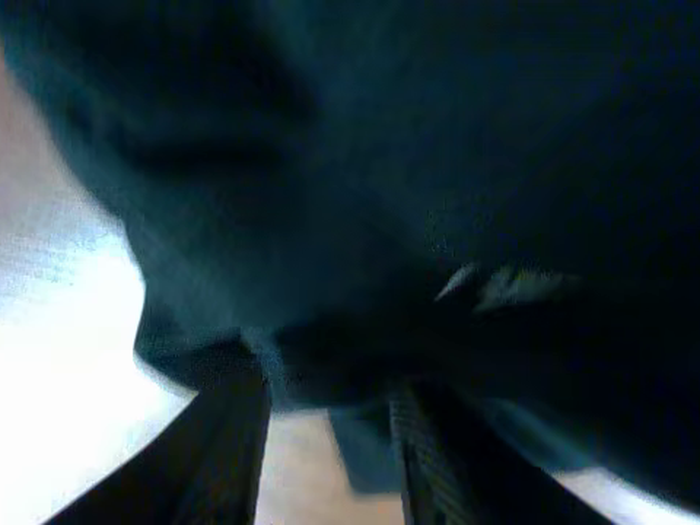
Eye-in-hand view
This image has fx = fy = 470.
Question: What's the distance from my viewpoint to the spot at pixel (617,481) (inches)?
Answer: It's about 4.5 inches away.

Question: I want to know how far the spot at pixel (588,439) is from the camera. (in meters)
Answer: The depth is 0.108 meters.

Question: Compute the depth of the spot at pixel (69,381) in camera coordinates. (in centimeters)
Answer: The depth is 18.6 centimeters.

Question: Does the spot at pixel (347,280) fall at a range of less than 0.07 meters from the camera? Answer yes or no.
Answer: No.

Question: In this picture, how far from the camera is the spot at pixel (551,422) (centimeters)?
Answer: 10.8 centimeters, roughly.

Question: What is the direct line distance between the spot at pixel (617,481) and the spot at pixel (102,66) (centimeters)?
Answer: Roughly 16.2 centimeters.

